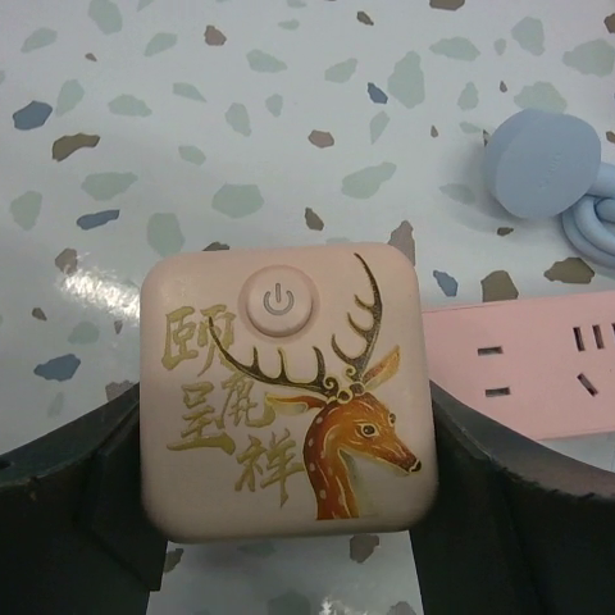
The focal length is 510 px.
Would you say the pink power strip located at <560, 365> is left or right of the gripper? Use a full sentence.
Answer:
In the photo, the pink power strip located at <560, 365> is found to the right of the gripper.
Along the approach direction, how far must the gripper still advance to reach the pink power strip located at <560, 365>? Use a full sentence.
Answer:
The gripper's remaining advance to be level with the pink power strip located at <560, 365> is 0.008 meters.
